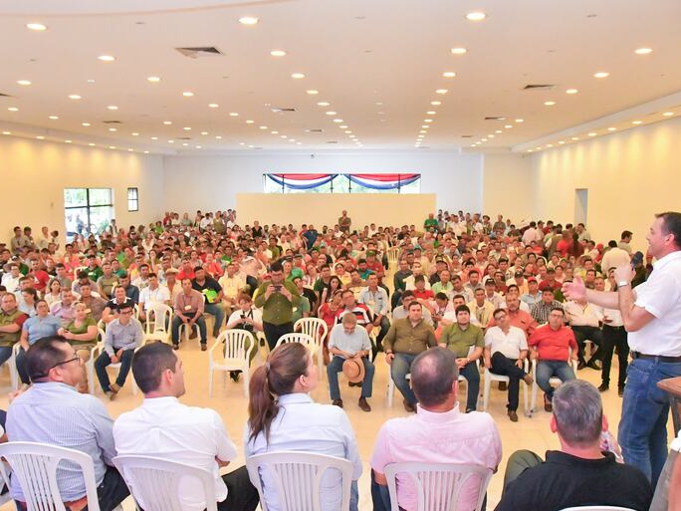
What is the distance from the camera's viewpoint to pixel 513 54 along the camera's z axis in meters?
7.14

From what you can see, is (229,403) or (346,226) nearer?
(229,403)

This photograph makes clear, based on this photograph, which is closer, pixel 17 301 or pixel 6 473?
pixel 6 473

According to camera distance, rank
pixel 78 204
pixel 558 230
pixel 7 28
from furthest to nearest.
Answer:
1. pixel 78 204
2. pixel 558 230
3. pixel 7 28

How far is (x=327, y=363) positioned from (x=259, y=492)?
4866 millimetres

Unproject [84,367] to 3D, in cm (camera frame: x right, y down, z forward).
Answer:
(-289, 126, 678)

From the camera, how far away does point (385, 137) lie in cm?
1946

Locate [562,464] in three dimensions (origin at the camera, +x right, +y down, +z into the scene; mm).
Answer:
(774, 730, 2090)

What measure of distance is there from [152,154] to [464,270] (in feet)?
65.8

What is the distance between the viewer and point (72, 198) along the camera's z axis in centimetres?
1964

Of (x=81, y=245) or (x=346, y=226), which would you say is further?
(x=346, y=226)

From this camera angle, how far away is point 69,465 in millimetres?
2854

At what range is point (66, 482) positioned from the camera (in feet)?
9.41

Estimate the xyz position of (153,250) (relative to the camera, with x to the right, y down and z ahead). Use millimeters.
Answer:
(-4118, -110, 13247)

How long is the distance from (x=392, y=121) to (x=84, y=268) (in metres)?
7.67

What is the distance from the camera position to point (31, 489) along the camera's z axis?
282cm

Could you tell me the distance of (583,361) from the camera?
7.63m

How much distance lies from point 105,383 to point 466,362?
3985 mm

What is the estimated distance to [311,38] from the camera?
638cm

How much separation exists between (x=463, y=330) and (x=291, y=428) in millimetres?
3949

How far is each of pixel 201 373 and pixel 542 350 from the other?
4.14 metres

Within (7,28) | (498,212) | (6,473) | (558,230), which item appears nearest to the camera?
(6,473)

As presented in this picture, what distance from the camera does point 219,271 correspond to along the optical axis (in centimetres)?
1124
